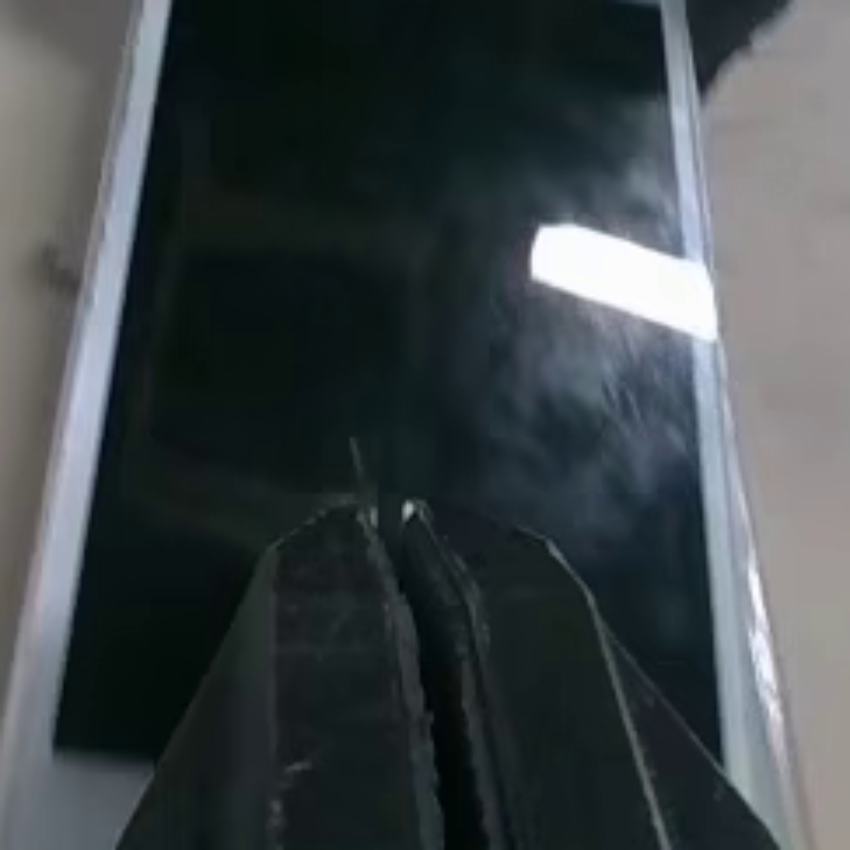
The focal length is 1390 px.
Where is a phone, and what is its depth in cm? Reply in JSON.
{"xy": [400, 257], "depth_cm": 12.0}
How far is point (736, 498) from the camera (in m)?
0.12
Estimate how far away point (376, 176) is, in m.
0.12
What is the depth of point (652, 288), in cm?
12.3
